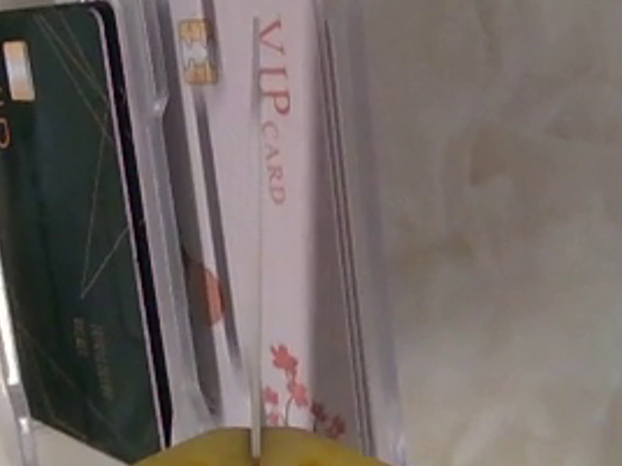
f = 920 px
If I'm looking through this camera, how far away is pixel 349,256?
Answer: 14.7 centimetres
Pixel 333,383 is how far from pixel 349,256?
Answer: 2.4 centimetres
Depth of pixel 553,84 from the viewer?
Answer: 20.7 centimetres
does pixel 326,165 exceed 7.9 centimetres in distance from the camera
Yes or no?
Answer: Yes
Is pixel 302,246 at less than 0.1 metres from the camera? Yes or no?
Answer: No
